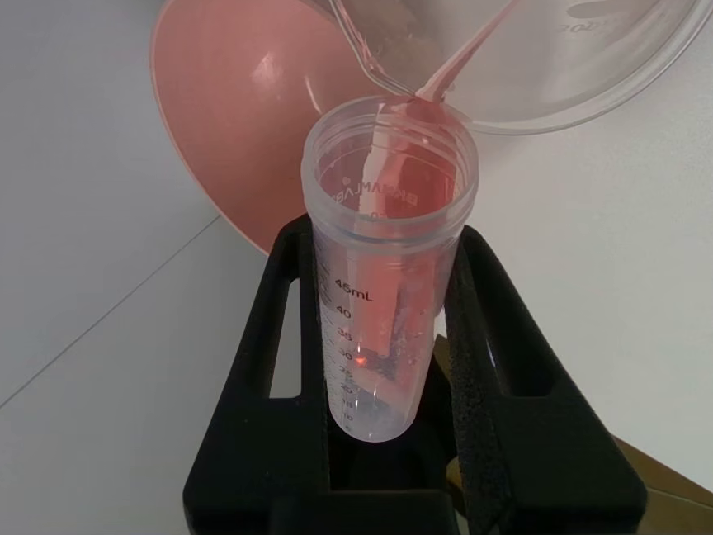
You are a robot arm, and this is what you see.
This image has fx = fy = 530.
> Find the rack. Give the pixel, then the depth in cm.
Not in the image
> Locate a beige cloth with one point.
Not found
